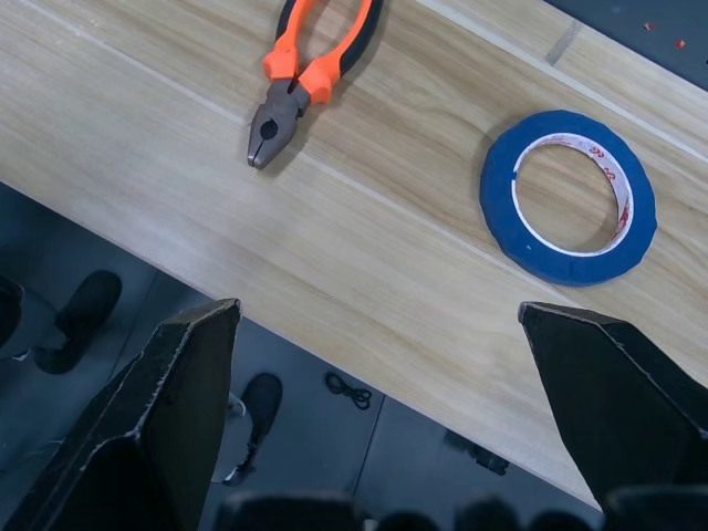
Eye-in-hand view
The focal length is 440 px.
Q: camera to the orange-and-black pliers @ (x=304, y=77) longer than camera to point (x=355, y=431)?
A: nope
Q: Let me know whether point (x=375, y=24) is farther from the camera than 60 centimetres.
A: nope
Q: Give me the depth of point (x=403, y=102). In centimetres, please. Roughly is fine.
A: about 25 centimetres
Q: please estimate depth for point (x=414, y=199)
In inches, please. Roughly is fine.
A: about 10 inches
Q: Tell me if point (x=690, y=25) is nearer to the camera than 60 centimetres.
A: yep
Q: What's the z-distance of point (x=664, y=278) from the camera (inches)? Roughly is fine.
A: about 10 inches
